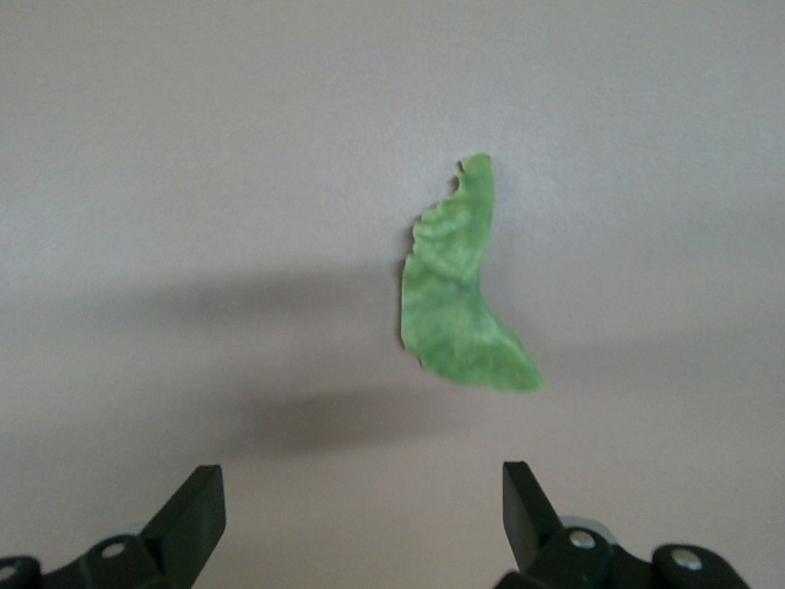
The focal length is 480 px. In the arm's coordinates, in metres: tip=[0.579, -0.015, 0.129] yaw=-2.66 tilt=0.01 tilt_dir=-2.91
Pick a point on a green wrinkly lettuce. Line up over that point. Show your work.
Green wrinkly lettuce: at (459, 340)
Where the gripper would land: (373, 365)
Offset right in the picture ≈ 0.052 m
Offset up in the picture ≈ 0.018 m
Picture right, in the arm's axes = (cos(yaw), sin(yaw)) = (cos(-2.66), sin(-2.66)) = (-0.886, -0.463)
Picture up, in the arm's axes = (-sin(yaw), cos(yaw)) = (0.463, -0.886)
Move = offset right × picture right + offset up × picture up = 0.052 × (-0.886, -0.463) + 0.018 × (0.463, -0.886) = (-0.038, -0.040) m
New position = tip + move = (0.579, -0.015) + (-0.038, -0.040) = (0.541, -0.055) m
Distance to move = √((-0.038)² + (-0.040)²) = 0.055 m
Lined up to begin with (within 0.02 m)? 0.055 ≥ 0.02, so no
